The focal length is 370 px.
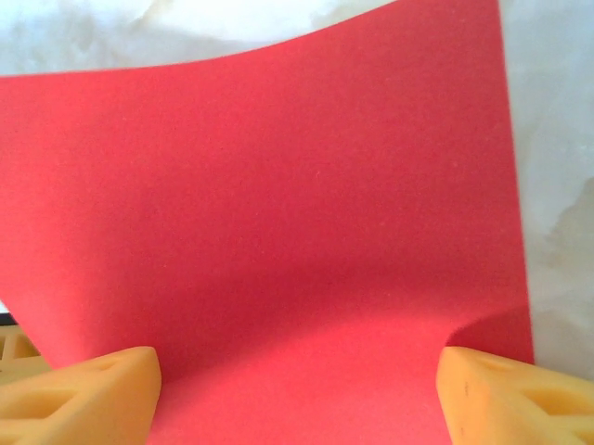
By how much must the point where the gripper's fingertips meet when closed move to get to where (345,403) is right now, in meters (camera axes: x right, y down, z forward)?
(0.013, 0.014, 0.007)

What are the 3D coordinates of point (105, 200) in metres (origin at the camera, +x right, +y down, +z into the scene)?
(-0.052, -0.007, 0.099)

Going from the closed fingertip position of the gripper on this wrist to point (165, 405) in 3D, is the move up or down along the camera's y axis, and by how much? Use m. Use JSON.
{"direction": "down", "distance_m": 0.018}

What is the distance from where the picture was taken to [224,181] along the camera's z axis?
9.4 centimetres

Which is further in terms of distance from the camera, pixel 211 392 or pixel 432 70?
pixel 211 392

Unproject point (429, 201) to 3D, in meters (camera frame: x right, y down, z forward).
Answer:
(0.030, -0.006, 0.083)

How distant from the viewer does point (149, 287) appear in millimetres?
101

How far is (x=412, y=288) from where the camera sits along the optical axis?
0.088 m

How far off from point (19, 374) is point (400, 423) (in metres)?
0.120

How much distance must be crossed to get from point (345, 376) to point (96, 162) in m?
0.089

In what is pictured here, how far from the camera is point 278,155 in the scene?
9.0cm

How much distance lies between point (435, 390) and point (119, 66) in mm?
139

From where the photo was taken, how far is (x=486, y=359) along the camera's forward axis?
0.263 feet

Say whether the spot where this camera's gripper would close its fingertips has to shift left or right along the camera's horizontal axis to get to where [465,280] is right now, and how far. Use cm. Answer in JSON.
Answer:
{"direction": "right", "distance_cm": 3.9}

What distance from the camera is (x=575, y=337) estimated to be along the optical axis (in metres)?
0.079

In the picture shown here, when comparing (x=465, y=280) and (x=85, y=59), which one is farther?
(x=85, y=59)

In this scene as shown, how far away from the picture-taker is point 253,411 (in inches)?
4.16

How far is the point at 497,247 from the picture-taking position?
0.082 m

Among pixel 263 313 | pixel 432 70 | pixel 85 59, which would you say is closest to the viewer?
pixel 432 70

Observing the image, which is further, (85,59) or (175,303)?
(85,59)

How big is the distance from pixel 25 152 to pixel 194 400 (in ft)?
0.281

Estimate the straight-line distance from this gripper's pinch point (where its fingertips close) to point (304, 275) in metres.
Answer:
0.023

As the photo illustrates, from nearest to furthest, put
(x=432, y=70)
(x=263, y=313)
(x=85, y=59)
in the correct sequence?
1. (x=432, y=70)
2. (x=263, y=313)
3. (x=85, y=59)

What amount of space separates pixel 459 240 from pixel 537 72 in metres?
0.037

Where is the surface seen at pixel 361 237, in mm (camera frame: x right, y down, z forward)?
(16, 3, 89)

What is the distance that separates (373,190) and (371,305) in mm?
29

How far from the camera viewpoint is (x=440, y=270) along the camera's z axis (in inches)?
3.36
